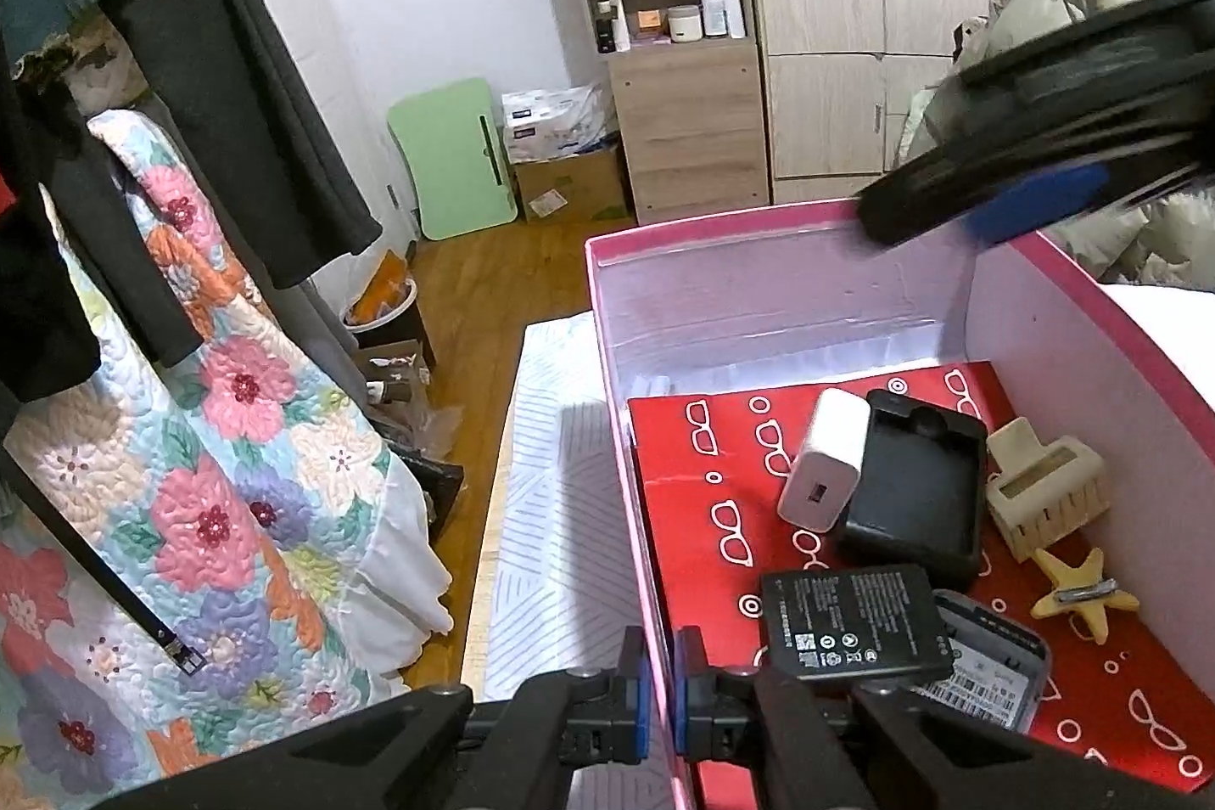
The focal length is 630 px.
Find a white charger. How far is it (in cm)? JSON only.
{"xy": [825, 469], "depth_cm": 22.6}
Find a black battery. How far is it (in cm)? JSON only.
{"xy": [840, 630], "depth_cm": 19.5}
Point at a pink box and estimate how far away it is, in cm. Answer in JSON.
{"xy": [764, 296], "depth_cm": 28.6}
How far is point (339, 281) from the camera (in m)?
1.378
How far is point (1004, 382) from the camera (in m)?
0.288
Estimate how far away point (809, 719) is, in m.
0.084
